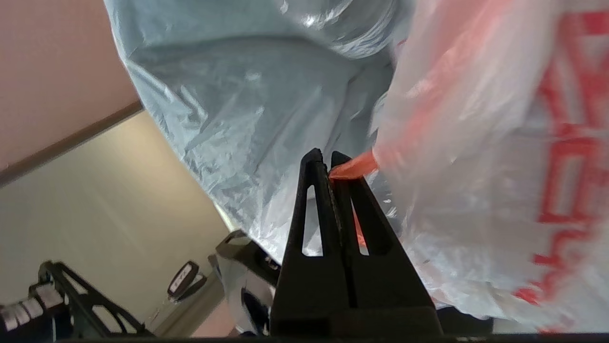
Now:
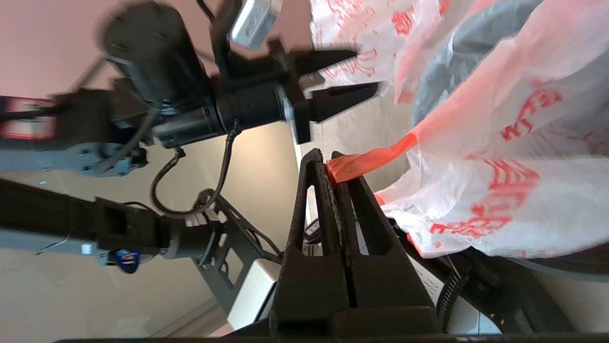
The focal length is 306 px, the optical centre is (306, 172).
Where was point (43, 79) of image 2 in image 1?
out of view
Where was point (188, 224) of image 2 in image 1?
[11, 325]
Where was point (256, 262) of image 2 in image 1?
out of view
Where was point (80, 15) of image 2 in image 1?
out of view
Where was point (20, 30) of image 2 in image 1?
out of view
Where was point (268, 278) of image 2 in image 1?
out of view
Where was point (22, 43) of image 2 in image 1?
out of view
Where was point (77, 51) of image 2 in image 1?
out of view
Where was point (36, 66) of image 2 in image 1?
out of view
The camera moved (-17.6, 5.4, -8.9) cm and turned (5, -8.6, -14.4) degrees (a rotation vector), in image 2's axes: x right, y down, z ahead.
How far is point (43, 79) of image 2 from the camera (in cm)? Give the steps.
In image 1: out of view, so can't triangulate
Depth by eye ≈ 50.1 cm
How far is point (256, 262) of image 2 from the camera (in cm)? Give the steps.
In image 1: out of view, so can't triangulate
Depth by eye ≈ 49.3 cm
